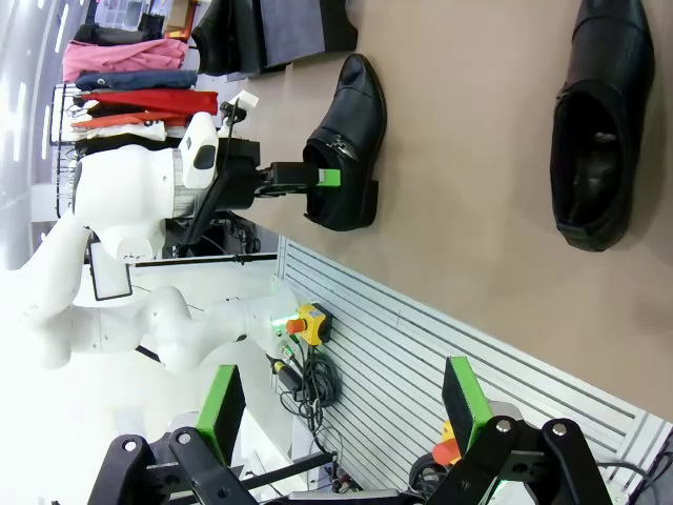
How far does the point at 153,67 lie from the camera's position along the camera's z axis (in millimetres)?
1634

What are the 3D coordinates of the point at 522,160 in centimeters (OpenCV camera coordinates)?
(19.8, -10.5, 36.6)

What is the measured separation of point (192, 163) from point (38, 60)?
6.066 metres

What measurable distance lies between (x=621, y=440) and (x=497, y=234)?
0.346 metres

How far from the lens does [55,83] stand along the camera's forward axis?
4.554 meters

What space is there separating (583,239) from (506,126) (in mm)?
187

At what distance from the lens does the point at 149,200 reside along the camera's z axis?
40.3 centimetres

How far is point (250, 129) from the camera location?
3.047ft

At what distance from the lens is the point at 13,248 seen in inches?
154.92

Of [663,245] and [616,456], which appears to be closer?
[663,245]

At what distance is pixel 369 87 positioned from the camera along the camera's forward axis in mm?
515

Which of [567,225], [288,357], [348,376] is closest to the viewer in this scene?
[567,225]

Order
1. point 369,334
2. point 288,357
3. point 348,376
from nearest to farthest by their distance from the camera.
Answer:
point 369,334
point 348,376
point 288,357

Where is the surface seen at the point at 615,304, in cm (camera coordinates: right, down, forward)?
(26.5, 4.3, 29.3)

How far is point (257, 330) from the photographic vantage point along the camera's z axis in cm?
97.2

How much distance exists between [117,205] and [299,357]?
733 millimetres

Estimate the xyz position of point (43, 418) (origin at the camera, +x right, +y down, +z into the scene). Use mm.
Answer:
(-1020, 554, 970)

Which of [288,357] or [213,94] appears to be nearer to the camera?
[288,357]

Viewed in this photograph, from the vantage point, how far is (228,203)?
0.466 meters

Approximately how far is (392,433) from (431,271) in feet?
1.530

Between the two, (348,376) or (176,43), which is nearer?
(348,376)

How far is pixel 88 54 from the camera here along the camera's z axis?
1.420 meters

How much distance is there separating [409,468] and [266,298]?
1.865 ft
